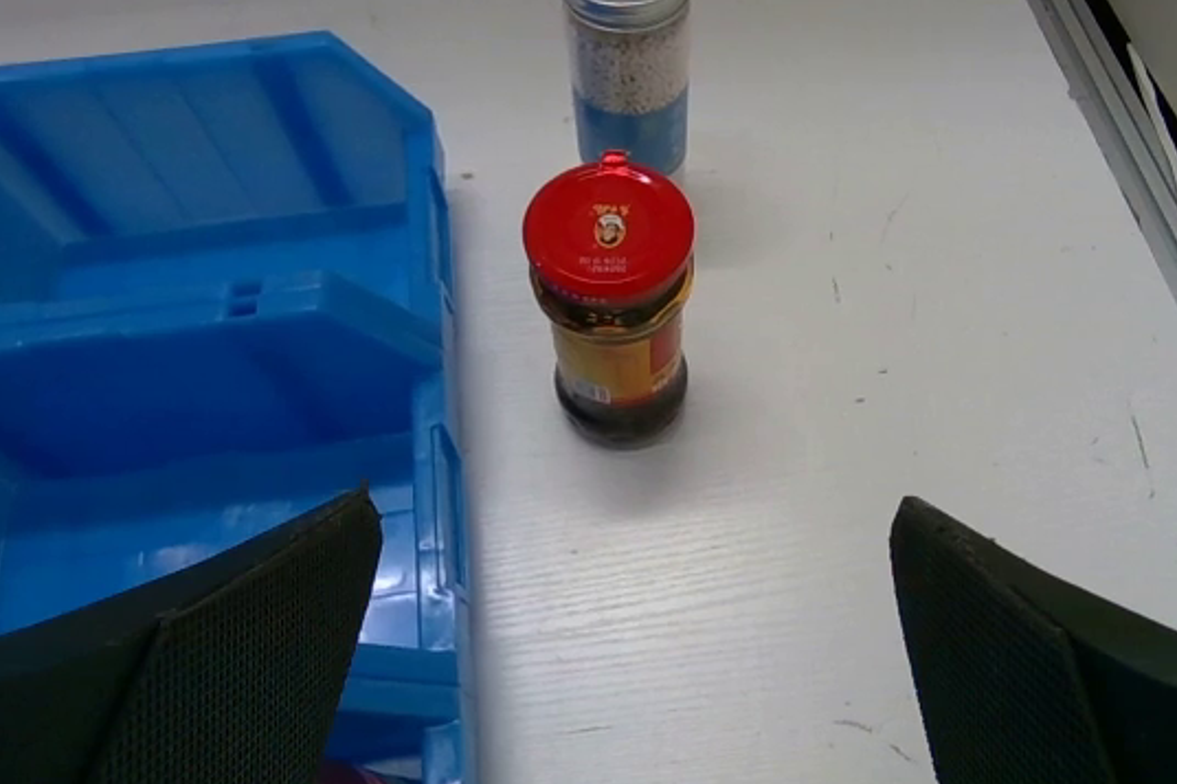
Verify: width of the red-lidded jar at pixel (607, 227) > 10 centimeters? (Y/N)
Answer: N
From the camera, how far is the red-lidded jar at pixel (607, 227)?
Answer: About 33 centimeters from the camera.
